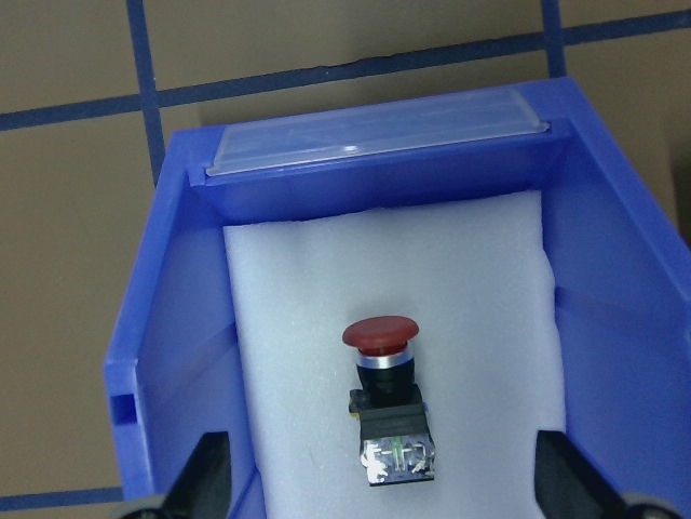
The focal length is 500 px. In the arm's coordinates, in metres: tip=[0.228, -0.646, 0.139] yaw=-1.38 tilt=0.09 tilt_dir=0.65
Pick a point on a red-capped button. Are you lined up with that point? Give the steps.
Red-capped button: pixel (382, 335)
Spot straight below the gripper: (382, 375)
Error right in the image: about 0.001 m
Error up in the image: about 0.019 m
Image right, in the arm's axes = (cos(yaw), sin(yaw)) = (cos(-1.38), sin(-1.38)) = (0.190, -0.982)
Image up, in the arm's axes = (-sin(yaw), cos(yaw)) = (0.982, 0.190)
Move = error right * image right + error up * image up = 0.001 * (0.190, -0.982) + 0.019 * (0.982, 0.190) = (0.019, 0.003) m
Goal = tip + move = (0.228, -0.646) + (0.019, 0.003) = (0.247, -0.643) m
Length of the move = sqrt(0.019^2 + 0.003^2) = 0.019 m
Lined up (within 0.02 m)? 0.019 < 0.02, so yes
